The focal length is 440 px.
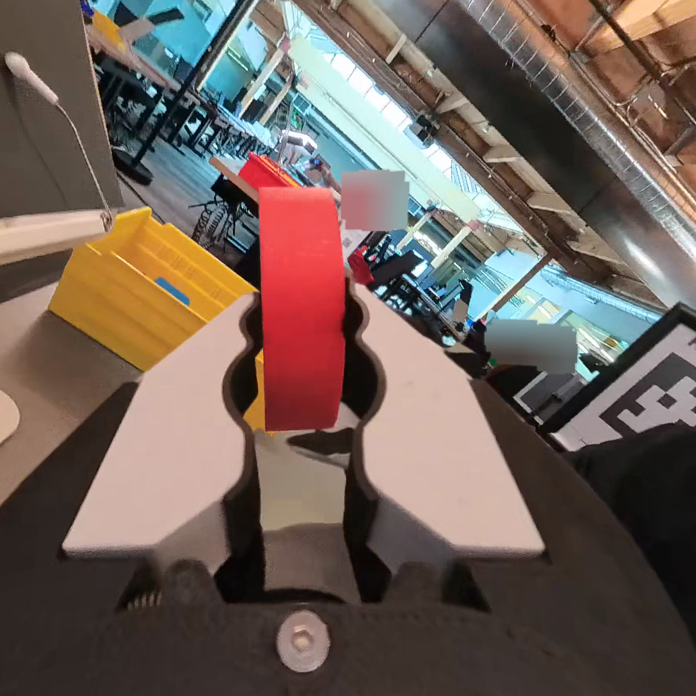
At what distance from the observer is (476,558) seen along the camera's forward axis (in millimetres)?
65

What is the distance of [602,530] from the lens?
0.070 metres

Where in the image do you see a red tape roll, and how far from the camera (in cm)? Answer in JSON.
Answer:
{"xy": [301, 312], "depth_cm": 13.0}

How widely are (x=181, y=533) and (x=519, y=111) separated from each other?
489.0 centimetres

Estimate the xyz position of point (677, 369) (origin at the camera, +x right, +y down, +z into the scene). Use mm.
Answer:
(515, 32, 757)

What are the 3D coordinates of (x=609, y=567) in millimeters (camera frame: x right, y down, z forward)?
(35, 30, 65)

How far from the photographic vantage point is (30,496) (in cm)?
6.5

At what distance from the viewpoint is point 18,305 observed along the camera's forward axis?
40.7cm

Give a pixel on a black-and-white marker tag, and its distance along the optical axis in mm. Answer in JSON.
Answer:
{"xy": [664, 397], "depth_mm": 759}

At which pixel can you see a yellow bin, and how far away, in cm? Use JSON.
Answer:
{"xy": [145, 290], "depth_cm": 42.6}

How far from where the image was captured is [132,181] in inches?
132.96

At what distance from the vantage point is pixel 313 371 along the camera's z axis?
0.140 m

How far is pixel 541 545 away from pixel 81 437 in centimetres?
7.8

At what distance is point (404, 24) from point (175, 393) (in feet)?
15.784

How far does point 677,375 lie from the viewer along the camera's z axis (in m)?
0.756

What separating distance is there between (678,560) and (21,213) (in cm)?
52.9

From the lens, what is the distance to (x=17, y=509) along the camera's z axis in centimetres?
6.3
